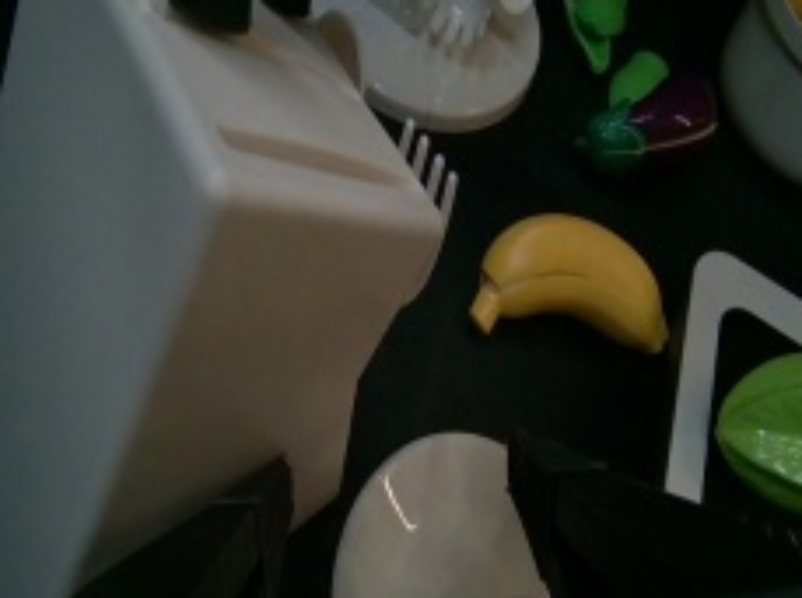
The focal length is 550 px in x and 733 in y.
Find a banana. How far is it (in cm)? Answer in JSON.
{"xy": [576, 267], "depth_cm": 23.6}
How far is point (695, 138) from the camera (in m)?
0.288
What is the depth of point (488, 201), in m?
0.274
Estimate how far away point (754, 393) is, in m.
0.195
